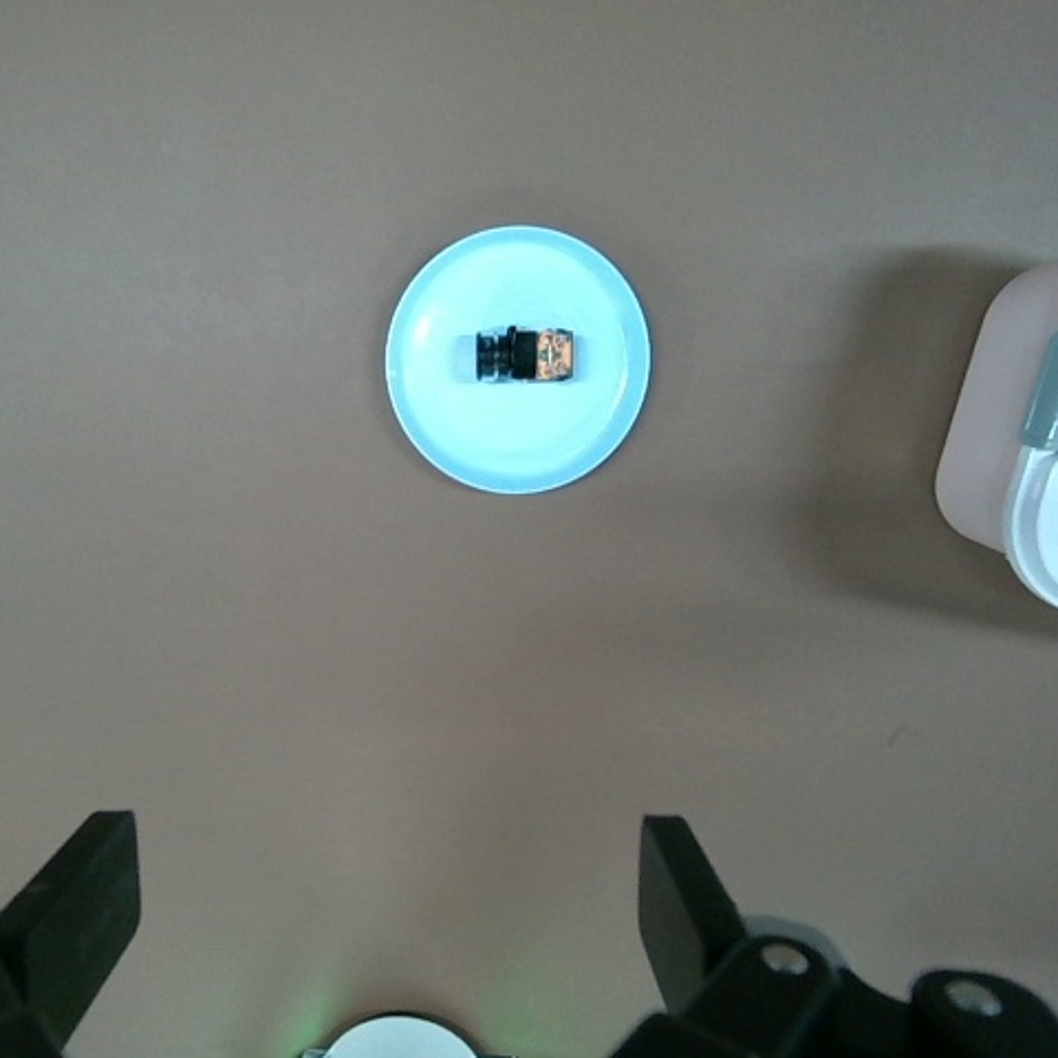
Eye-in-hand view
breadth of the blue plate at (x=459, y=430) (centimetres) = 18.7
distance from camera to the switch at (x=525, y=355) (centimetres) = 59.2
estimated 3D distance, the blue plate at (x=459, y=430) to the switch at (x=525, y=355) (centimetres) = 7.4
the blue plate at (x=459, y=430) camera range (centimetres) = 62.5
